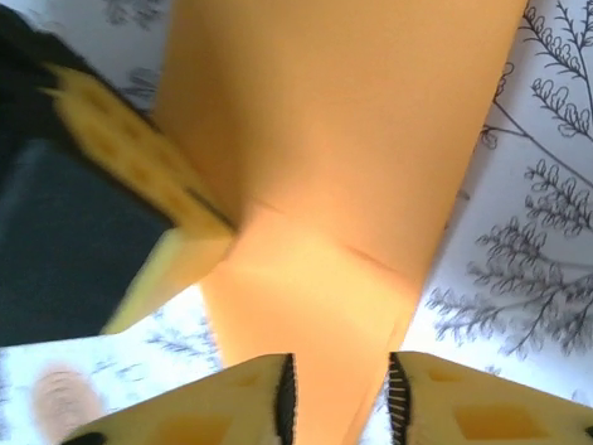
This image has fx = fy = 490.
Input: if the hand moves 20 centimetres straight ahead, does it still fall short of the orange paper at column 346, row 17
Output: no
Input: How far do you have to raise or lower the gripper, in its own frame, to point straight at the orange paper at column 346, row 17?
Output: up 5.8 centimetres
